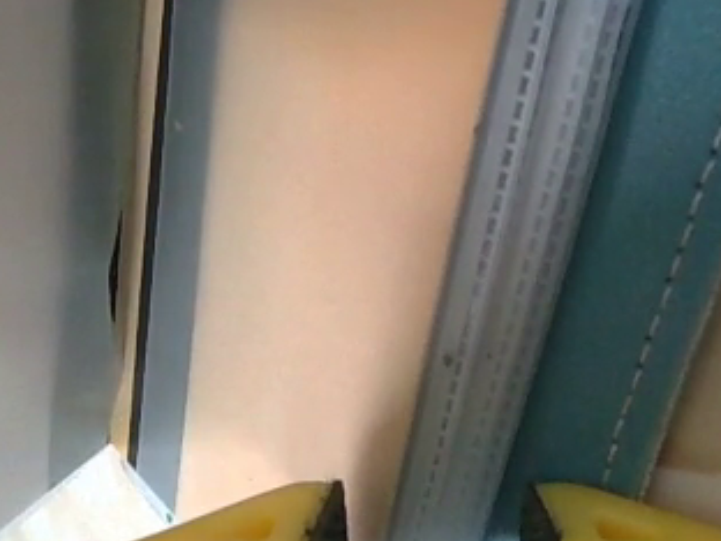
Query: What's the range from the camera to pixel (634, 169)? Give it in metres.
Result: That's 0.077 m.
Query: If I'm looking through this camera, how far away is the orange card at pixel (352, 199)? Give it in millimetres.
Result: 93 mm.
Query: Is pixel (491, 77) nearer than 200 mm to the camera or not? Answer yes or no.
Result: Yes.
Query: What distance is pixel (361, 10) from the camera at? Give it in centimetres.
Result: Close to 8.7 cm.
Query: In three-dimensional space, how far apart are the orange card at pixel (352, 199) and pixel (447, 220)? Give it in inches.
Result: Roughly 0.5 in in a straight line.
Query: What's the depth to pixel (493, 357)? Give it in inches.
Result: It's about 3.5 in away.
